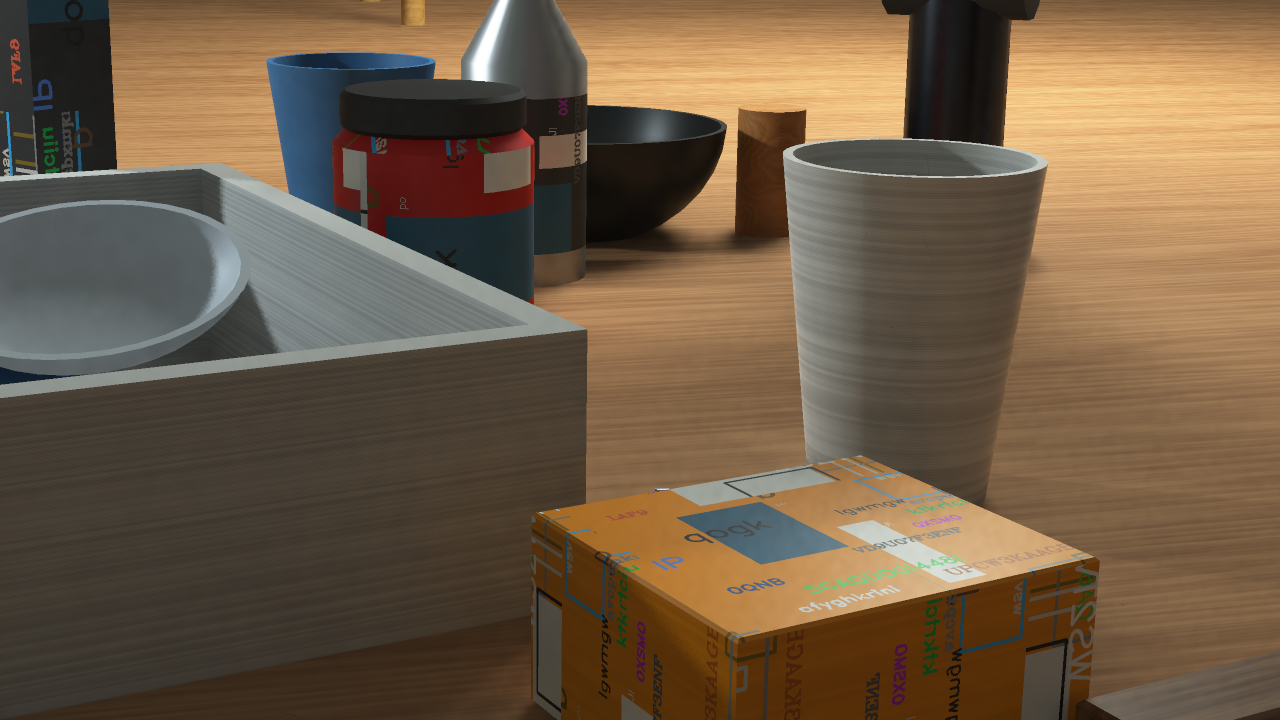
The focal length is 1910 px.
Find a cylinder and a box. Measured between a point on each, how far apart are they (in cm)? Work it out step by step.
Cylinder: pixel (765, 166), depth ≈ 99.5 cm
Box: pixel (806, 604), depth ≈ 38.3 cm
Offset in the image plane ≈ 15.3 cm
Depth offset = 99.5 − 38.3 = 61.2 cm
Straight-line distance = √(offset in the image plane² + depth offset²) = √(15.3² + 61.2²) = 63.1 cm
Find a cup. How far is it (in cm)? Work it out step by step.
Position in the image: (909, 298)
Edge pixels: (793, 289), (1016, 331)
Span in pixels = √((1016 − 793)² + (331 − 289)²) = 227 px
Real span ≈ 6.7 cm
Depth = focal length × real span ÷ span in pixels = 1910 × 6.7 ÷ 227 = 56.4 cm
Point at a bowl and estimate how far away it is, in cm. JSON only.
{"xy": [111, 284], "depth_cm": 56.5}
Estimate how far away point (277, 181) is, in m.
1.150
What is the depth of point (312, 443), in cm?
45.5
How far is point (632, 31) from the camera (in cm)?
220.0
